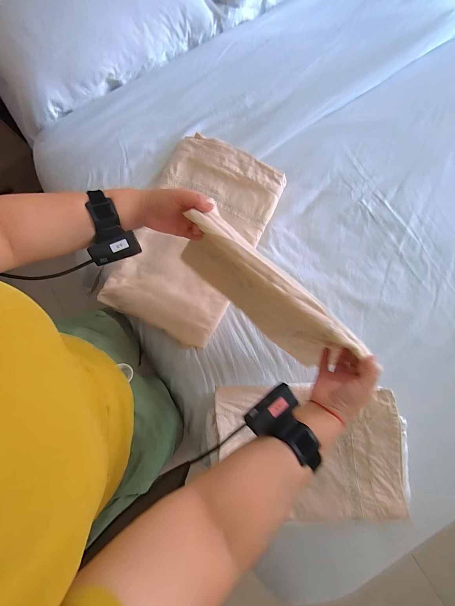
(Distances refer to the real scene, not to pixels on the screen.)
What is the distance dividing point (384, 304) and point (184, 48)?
3.408 feet

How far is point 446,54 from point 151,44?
987 millimetres

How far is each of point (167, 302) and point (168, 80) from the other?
74.4 cm

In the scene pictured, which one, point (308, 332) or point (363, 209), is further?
point (363, 209)

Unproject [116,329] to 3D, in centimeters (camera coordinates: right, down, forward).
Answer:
(-27.7, 6.7, 66.0)

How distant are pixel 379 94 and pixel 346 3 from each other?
1.241 feet

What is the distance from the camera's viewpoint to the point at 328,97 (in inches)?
32.79

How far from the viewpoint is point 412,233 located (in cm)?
79.4

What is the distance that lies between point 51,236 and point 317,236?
2.248ft

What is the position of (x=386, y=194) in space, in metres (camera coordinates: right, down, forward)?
(0.495, -0.338, 0.819)

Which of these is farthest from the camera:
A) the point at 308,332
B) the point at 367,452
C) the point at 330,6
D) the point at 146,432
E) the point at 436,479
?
the point at 330,6

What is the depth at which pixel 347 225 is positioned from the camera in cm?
80.5

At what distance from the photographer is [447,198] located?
817 mm

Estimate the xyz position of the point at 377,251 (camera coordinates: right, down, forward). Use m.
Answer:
(0.447, -0.155, 0.787)

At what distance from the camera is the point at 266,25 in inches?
35.54

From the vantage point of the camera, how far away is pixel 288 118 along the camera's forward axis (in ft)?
2.65

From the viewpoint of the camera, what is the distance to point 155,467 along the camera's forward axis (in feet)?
1.52

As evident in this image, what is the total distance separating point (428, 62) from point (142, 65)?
0.95 meters

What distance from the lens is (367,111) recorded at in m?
0.85

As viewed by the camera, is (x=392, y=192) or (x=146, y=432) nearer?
(x=146, y=432)

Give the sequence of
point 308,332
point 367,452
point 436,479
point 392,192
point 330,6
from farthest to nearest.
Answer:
point 330,6
point 392,192
point 436,479
point 367,452
point 308,332

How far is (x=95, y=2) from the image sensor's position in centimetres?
80.6

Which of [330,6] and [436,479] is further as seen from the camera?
[330,6]
